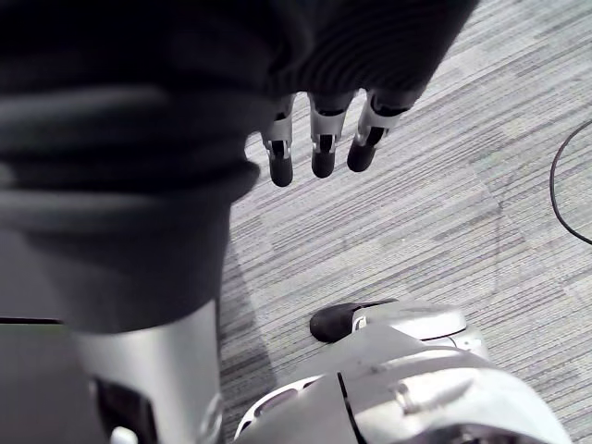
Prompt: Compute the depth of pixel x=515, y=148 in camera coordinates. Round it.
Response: 65cm

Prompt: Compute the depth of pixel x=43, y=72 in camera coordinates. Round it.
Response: 4cm

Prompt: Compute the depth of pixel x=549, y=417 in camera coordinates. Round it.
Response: 10cm

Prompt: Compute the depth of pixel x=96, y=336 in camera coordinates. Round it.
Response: 6cm

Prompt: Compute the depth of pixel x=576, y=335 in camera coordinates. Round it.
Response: 52cm

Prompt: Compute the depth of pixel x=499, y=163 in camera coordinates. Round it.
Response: 65cm

